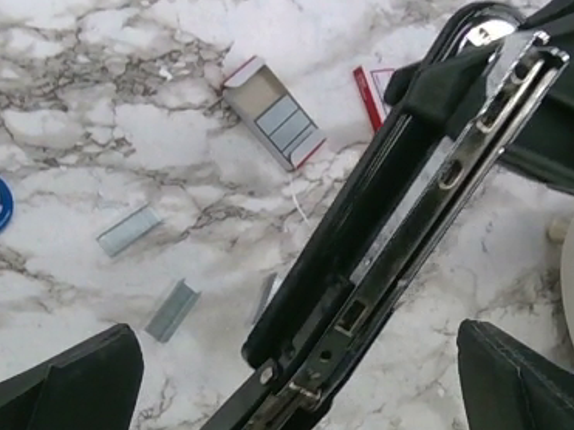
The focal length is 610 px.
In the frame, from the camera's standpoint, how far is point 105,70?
1.205 feet

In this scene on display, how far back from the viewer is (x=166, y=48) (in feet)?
1.288

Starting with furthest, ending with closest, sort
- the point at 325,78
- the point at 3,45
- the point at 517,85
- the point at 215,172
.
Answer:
1. the point at 325,78
2. the point at 215,172
3. the point at 3,45
4. the point at 517,85

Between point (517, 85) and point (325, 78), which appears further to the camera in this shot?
point (325, 78)

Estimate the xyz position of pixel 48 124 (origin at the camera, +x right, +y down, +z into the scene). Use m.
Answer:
(-0.129, -0.048, 0.341)

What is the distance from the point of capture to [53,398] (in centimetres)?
10.1

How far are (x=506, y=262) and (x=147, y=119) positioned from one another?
31.7cm

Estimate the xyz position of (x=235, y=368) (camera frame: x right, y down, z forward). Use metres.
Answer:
(-0.030, 0.091, 0.357)

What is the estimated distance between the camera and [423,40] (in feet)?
1.720

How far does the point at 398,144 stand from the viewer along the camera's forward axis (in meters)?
0.196

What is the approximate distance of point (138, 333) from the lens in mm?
334

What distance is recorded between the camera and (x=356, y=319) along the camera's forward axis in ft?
0.626

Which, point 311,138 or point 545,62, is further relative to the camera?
point 311,138

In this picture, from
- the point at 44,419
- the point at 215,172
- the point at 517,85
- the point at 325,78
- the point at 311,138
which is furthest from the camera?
the point at 325,78

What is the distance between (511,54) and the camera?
0.186 metres

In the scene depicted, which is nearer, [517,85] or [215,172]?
[517,85]

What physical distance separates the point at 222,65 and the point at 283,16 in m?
0.073

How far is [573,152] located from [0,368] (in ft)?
0.890

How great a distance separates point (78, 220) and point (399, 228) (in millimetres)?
209

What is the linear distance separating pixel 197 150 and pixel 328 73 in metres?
0.132

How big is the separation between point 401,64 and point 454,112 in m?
0.328

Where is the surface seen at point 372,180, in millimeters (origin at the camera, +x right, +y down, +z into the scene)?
(28, -11, 199)

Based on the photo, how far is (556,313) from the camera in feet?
1.715
